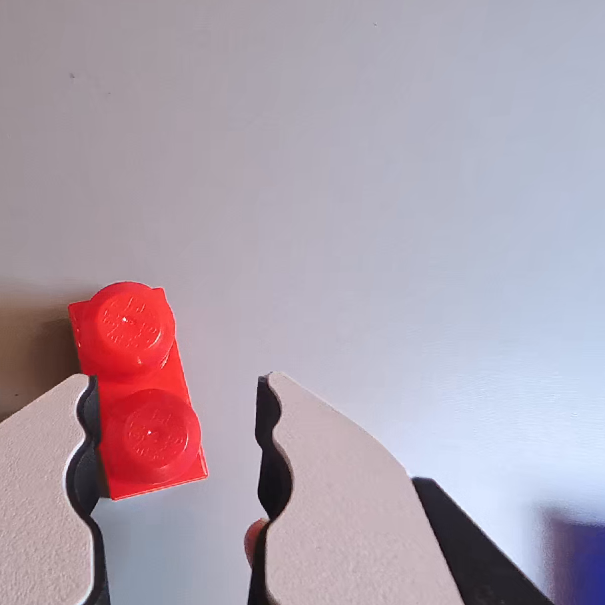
Can you tell how far the surface at x=119, y=470 is from the camera in millimetres? Format: JSON

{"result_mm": 138}

How far away from the viewer does the surface at x=506, y=374 sit in millimetres? Format: JSON

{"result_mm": 232}

Estimate how far from the lens the surface at x=199, y=568 is. Use millimetres. Format: JSON

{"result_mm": 165}

What's the z-distance of the surface at x=389, y=68 from the camera in millimetres? Format: JSON

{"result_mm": 257}

